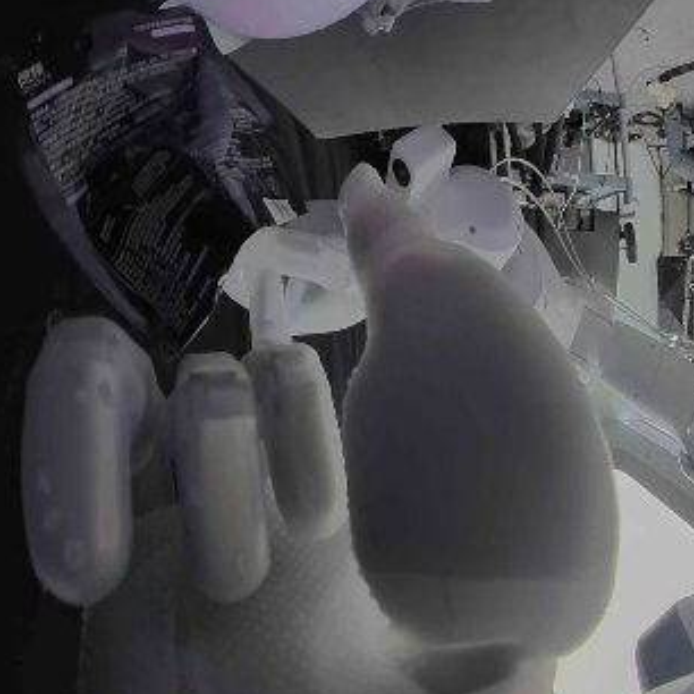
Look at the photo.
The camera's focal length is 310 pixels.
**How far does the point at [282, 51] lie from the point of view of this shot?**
35.9 centimetres

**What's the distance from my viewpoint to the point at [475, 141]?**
162.2 centimetres

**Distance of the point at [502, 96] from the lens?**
46.4 centimetres

